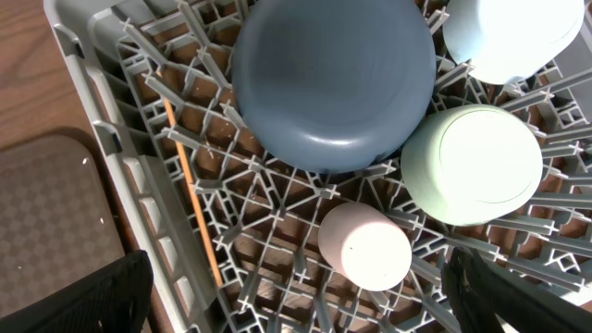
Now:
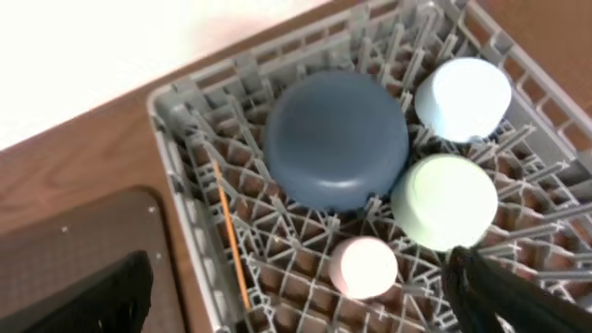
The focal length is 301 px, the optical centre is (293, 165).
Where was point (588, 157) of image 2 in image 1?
out of view
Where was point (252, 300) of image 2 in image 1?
[225, 274]
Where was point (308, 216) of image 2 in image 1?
[293, 175]
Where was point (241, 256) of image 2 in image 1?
[209, 223]
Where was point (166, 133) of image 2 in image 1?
[84, 57]
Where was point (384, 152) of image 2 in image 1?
[405, 99]
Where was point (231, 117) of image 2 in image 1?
[186, 31]
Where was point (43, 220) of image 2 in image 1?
out of view
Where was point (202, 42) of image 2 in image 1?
out of view
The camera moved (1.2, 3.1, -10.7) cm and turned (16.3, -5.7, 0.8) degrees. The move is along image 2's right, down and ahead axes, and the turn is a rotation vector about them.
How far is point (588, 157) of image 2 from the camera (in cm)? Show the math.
In image 1: out of view, so can't triangulate
Depth ≈ 36.3 cm
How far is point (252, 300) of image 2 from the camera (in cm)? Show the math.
In image 1: (225, 274)
Lens distortion: small
Without the rotation = (225, 274) rotated by (-16.3, 5.7, -0.8) degrees = (250, 383)
Shift in y = 383 - 300 = 83 px
Pixels from centre = 383 - 165 = 218 px
Depth = (focal length · move down - pixels from centre · move ahead) / shift = (301 · 3.1 - 218 · (-10.7)) / 83 = (933.1 - (-2332.6)) / 83 = 3265.7 / 83 = 39.3 cm
